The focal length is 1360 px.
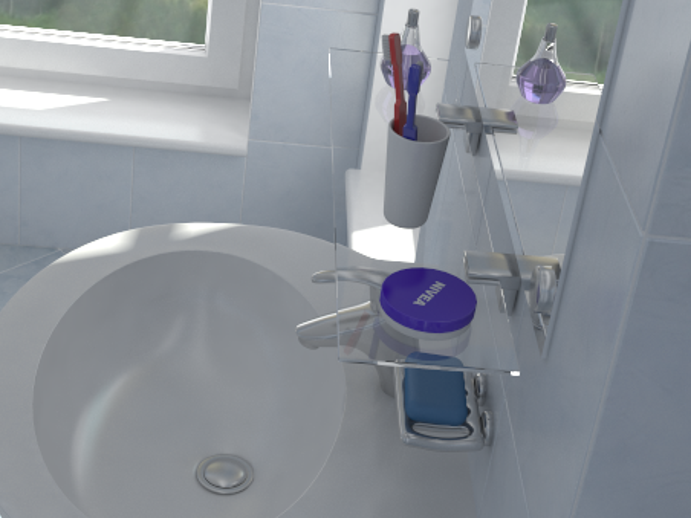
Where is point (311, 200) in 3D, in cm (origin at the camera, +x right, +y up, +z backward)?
(-8, 14, -314)

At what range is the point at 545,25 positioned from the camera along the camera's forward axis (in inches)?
47.0

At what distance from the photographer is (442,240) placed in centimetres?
128

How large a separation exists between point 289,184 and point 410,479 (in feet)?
5.84

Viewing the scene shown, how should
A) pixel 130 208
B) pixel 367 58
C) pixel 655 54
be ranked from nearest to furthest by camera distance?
pixel 655 54, pixel 367 58, pixel 130 208

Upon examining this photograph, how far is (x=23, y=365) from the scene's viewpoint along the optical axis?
1.48m

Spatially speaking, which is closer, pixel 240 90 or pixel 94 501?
pixel 94 501

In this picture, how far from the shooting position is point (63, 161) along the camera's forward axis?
3.07m

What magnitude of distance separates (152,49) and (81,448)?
1.74 m

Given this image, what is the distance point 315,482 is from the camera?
138 centimetres

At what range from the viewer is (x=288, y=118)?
9.92 ft

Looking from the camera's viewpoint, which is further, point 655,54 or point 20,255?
point 20,255

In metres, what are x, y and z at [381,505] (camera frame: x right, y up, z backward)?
(0.04, -0.24, -1.36)

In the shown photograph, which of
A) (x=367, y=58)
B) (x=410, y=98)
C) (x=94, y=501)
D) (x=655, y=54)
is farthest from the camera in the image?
(x=367, y=58)

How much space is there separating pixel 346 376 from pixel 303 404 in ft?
0.37

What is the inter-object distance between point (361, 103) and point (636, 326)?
25.9 inches

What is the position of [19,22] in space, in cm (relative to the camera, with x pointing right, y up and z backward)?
(-75, 54, -310)

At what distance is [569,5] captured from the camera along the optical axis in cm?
111

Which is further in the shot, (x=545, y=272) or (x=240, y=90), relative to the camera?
(x=240, y=90)

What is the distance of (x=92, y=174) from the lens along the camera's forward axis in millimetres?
3091

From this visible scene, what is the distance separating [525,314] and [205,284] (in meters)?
0.63

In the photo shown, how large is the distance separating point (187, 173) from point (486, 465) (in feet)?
6.16

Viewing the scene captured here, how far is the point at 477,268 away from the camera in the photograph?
48.7 inches
